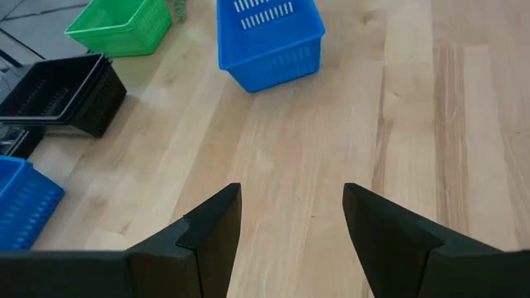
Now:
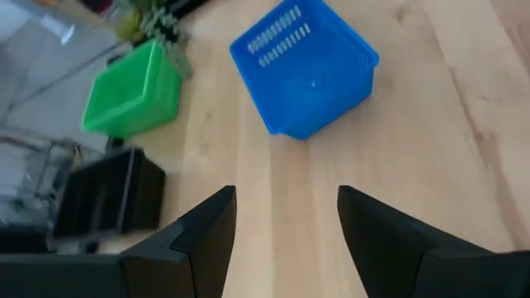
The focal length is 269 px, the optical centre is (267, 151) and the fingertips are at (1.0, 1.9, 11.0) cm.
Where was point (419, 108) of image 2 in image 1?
[349, 90]
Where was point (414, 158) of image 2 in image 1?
[329, 126]
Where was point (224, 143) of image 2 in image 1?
[187, 82]
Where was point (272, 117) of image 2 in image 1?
[227, 54]
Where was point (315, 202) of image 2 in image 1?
[239, 141]
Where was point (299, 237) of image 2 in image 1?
[215, 166]
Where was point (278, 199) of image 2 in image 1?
[212, 131]
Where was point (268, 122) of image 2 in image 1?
[221, 56]
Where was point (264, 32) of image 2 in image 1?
out of view
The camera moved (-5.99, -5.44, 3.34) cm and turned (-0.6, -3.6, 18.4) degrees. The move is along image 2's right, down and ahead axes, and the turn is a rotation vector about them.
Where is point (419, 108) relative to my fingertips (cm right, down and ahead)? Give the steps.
Same point in image 1: (349, 90)
Lens distortion: small
With the camera's turn undone = (349, 90) rotated by (0.6, 3.6, -18.4) degrees = (343, 60)
Parallax in x = 343 - 419 = -76 px
Pixels from centre = 343 - 267 = 76 px
Depth = (focal length * move right - pixels from centre * move ahead) / parallax = (269 * (-5.99) - 76 * 3.34) / (-76) = (-1611.31 - 253.84) / (-76) = -1865.15 / (-76) = 24.5 cm
Right of the camera ≈ 14.0 cm
Down from the camera ≈ -4.0 cm
Offset = (right, down, depth) - fingertips = (14.0, -4.0, 24.5) - (1.0, 1.9, 11.0) = (13.0, -5.9, 13.5) cm
Between the fingers? no
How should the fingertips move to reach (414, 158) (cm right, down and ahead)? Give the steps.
Same point in image 1: (329, 126)
Lens distortion: small
With the camera's turn undone = (329, 126) rotated by (0.6, 3.6, -18.4) degrees = (335, 101)
Parallax in x = 335 - 414 = -79 px
Pixels from centre = 335 - 267 = 68 px
Depth = (focal length * move right - pixels from centre * move ahead) / parallax = (269 * (-5.99) - 68 * 3.34) / (-79) = (-1611.31 - 227.12) / (-79) = -1838.43 / (-79) = 23.3 cm
Right of the camera ≈ 12.9 cm
Down from the camera ≈ 0.6 cm
Offset = (right, down, depth) - fingertips = (12.9, 0.6, 23.3) - (1.0, 1.9, 11.0) = (11.9, -1.3, 12.3) cm
Between the fingers? no
